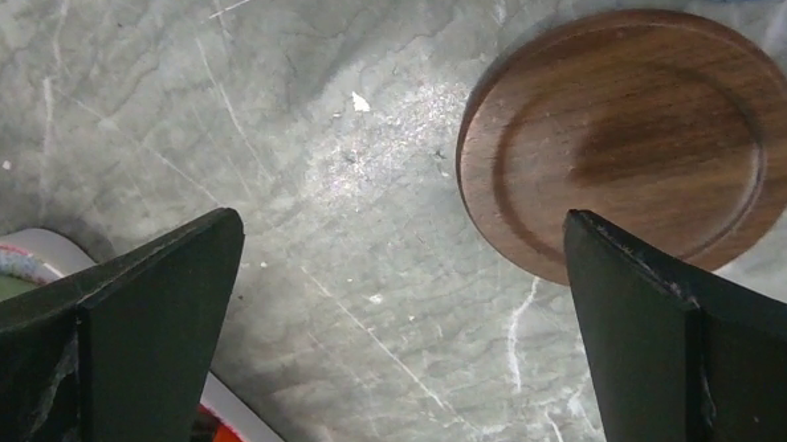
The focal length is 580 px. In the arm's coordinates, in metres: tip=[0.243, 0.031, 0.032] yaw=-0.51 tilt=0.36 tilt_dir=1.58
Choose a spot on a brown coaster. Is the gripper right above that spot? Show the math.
Brown coaster: at (633, 122)
Going straight down, the gripper lands at: (421, 161)
Offset right in the image ~ 0.057 m
Offset up in the image ~ 0.021 m
Image right, in the arm's axes = (cos(yaw), sin(yaw)) = (cos(-0.51), sin(-0.51)) = (0.873, -0.488)
Image up, in the arm's axes = (-sin(yaw), cos(yaw)) = (0.488, 0.873)
Move = offset right * image right + offset up * image up = 0.057 * (0.873, -0.488) + 0.021 * (0.488, 0.873) = (0.060, -0.009) m
New position = tip + move = (0.243, 0.031) + (0.060, -0.009) = (0.303, 0.022) m
Distance to move = sqrt(0.060**2 + (-0.009)**2) = 0.061 m
Lined up (within 0.02 m)? 0.061 >= 0.02, so no
